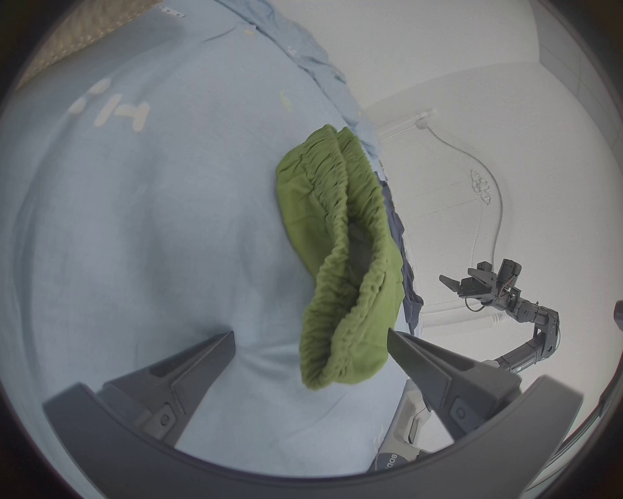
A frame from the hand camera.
depth check: point x=219, y=152 beyond point x=418, y=297? No.
Out of point x=312, y=130 and point x=291, y=272, which is closer in? Reply in plain English. Looking at point x=312, y=130 and point x=291, y=272, the camera sits closer to point x=291, y=272.
delta depth point x=457, y=210 vs point x=222, y=120? Reply in plain English. Compared with point x=222, y=120, point x=457, y=210 is farther from the lens by 0.631 m.
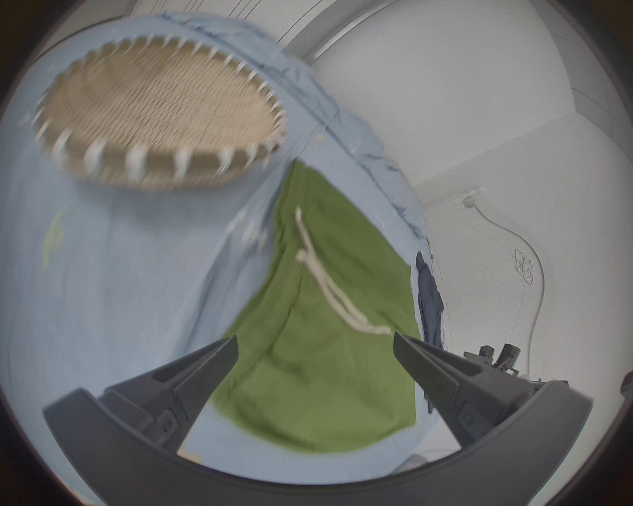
depth check: point x=275, y=289 beyond point x=376, y=111? No.
Out of point x=445, y=142 and point x=370, y=163, which is closer in? Reply in plain English. Looking at point x=445, y=142 and point x=370, y=163, the camera sits closer to point x=370, y=163.
